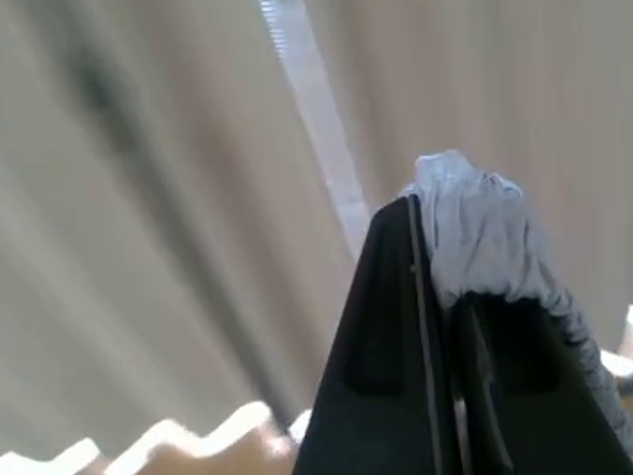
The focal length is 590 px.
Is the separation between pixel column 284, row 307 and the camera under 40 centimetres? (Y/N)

N

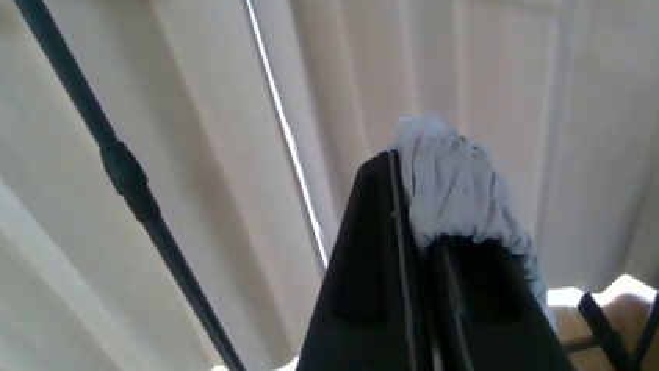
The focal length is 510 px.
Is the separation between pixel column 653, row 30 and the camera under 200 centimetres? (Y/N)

Y

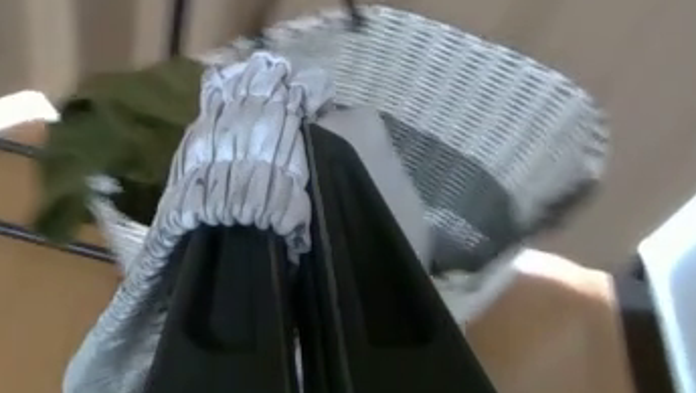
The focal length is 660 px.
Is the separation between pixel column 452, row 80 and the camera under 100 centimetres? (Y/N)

Y

